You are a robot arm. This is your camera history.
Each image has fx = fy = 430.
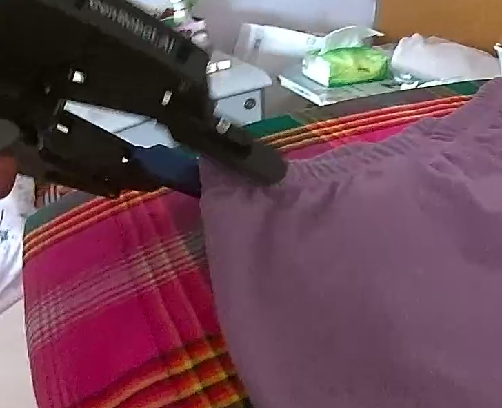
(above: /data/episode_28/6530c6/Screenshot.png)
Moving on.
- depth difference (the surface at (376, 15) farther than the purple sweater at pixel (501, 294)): 1.243 meters.
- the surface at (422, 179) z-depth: 0.201 meters.
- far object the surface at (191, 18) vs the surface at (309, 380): The surface at (191, 18).
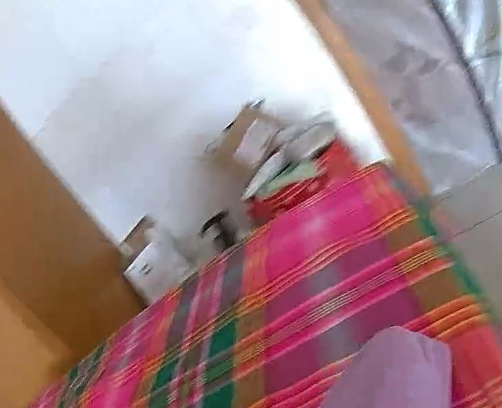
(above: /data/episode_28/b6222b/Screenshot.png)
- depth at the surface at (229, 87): 1.312 meters.
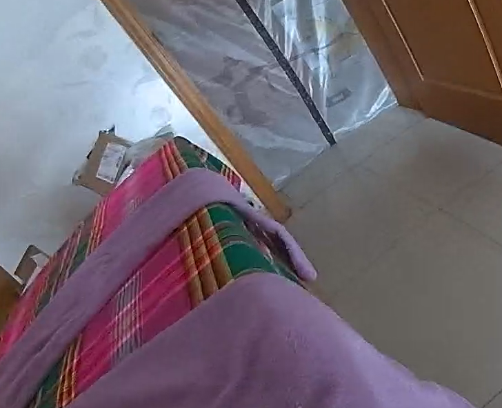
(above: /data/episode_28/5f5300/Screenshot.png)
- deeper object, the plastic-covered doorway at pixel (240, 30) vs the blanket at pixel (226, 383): The plastic-covered doorway.
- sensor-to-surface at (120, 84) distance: 1.499 meters.
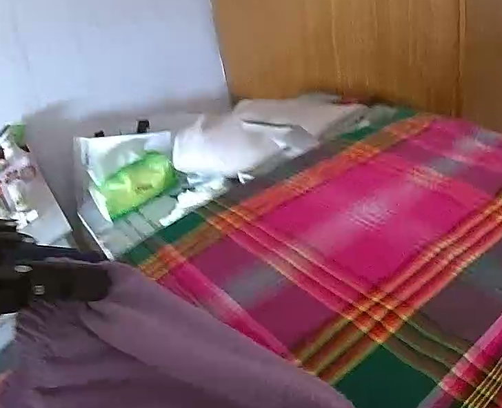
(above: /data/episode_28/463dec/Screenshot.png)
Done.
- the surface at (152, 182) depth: 0.691 meters.
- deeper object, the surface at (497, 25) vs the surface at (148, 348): The surface at (497, 25).
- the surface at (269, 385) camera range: 0.144 meters.
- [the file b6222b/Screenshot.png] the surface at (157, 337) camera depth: 0.466 meters.
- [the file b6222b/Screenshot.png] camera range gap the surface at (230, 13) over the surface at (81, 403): 0.738 meters.
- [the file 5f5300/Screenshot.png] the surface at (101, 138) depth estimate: 1.451 meters.
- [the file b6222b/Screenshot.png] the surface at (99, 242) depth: 1.452 meters.
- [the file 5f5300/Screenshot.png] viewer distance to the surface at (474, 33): 1.097 meters.
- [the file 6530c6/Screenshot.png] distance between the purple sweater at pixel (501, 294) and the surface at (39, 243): 0.243 meters.
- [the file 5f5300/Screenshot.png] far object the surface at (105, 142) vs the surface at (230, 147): The surface at (230, 147).
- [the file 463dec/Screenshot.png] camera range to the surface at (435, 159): 0.346 meters.
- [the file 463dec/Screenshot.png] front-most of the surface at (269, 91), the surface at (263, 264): The surface at (263, 264).
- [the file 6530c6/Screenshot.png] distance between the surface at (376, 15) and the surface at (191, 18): 0.674 meters.
